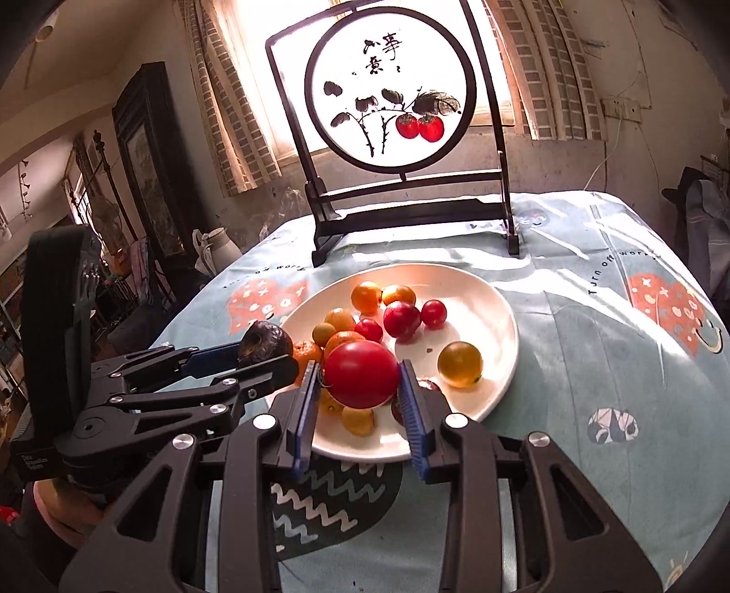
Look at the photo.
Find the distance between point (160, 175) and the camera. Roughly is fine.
About 1.17 metres from the camera.
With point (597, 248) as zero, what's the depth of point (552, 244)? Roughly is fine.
Just about 0.06 metres.
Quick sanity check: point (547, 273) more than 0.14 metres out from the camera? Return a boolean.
True
